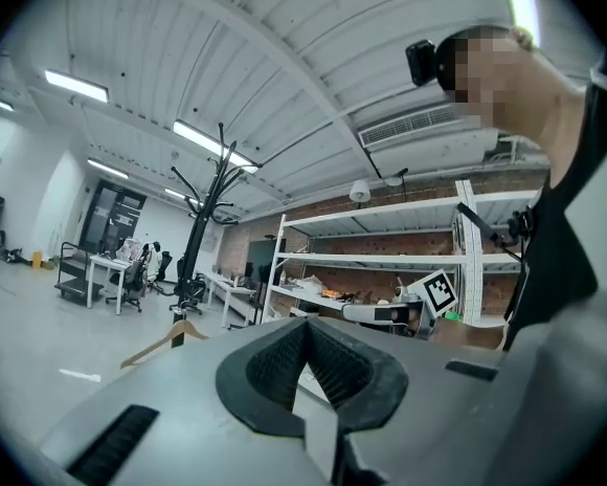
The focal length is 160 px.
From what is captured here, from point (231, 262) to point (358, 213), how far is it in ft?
13.000

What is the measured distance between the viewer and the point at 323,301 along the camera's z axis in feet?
4.616

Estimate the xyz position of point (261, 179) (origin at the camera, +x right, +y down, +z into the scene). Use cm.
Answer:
(-83.7, -125.8, 294.2)

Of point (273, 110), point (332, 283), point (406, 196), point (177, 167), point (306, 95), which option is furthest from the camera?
point (177, 167)

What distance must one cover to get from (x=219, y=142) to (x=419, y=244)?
2.545m

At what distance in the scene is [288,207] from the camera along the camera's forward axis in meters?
3.215

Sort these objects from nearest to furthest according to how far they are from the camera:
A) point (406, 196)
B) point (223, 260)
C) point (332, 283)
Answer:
point (406, 196) < point (332, 283) < point (223, 260)

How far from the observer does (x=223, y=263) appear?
15.495 ft

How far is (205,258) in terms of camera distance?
4956 millimetres

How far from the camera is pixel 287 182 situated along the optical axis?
2.951 m

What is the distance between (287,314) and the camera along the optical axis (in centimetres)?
246.3

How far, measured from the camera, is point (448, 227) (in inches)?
50.75

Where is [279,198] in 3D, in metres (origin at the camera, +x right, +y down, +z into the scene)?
(-0.501, -0.953, 3.276)

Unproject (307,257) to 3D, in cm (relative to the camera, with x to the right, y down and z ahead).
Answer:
(3.9, 15.1, 167.7)

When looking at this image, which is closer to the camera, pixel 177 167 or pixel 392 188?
pixel 392 188

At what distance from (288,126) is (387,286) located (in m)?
2.217

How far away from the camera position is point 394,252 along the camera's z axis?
5.466ft

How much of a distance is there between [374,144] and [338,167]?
904 mm

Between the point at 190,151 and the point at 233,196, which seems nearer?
the point at 190,151

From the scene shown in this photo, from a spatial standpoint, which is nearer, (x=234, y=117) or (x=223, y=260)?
(x=234, y=117)

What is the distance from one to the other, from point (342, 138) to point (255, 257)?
2.311m

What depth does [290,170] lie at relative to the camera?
2553mm

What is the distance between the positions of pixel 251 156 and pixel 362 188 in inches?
72.09
